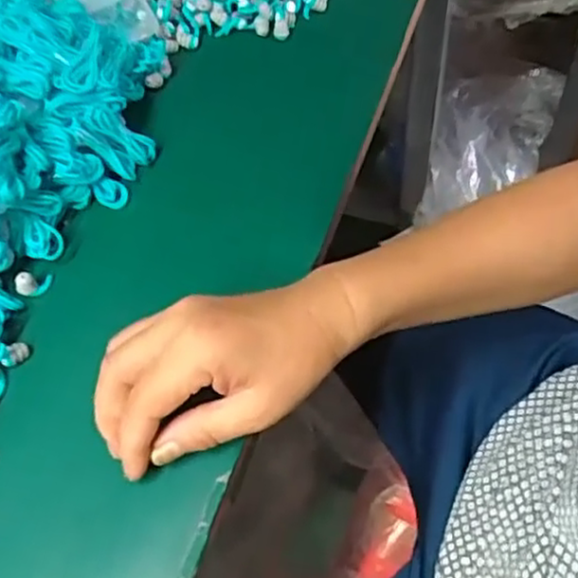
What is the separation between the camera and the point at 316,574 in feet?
1.86

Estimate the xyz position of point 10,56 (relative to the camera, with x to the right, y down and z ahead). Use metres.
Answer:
(-0.177, -0.149, 0.437)

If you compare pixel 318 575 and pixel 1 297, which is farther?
pixel 318 575

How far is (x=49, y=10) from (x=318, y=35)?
0.632 ft

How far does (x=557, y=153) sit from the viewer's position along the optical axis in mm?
937

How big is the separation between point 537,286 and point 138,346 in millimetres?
218

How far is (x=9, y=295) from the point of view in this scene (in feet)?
1.32

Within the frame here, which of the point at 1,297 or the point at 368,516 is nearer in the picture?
the point at 1,297

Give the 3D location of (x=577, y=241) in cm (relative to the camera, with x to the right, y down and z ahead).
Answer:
(15.8, -2.6, 36.9)

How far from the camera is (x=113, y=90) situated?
0.43 m

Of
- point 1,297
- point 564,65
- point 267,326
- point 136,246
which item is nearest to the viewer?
point 267,326

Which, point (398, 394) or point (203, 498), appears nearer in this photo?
point (203, 498)

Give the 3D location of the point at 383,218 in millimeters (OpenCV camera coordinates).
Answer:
(163, -122, 1170)

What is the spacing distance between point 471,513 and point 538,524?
0.201ft

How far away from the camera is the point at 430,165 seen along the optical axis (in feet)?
3.23

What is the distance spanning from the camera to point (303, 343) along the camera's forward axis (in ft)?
1.07

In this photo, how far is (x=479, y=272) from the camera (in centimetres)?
36.7

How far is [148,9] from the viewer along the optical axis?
484 mm

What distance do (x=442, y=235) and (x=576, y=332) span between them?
204 millimetres

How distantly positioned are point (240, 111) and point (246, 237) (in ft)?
0.36

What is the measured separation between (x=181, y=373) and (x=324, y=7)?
1.068 ft

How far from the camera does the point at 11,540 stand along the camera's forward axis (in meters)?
0.34

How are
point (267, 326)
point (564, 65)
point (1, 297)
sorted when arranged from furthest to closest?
point (564, 65) → point (1, 297) → point (267, 326)
